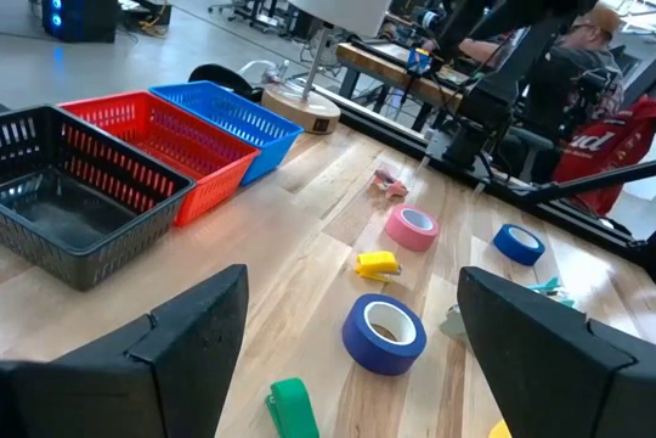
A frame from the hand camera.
Operator: What is the distance between the camera and the blue tape roll near <383, 354>? Report lengths in cm.
Robot: 28.5 centimetres.
Operator: What translation, sideways and vertical only, points the jaws at the blue tape roll near <383, 354>? Report lengths in cm.
Robot: 3.5 centimetres to the right, 13.2 centimetres down.
Operator: Tell me which way, left or right, the TCP should go for the pink tape roll near <412, 226>.
Robot: Right.
Operator: Is the basket near <56, 189> leftwards compared to the claw?
Robot: Yes.
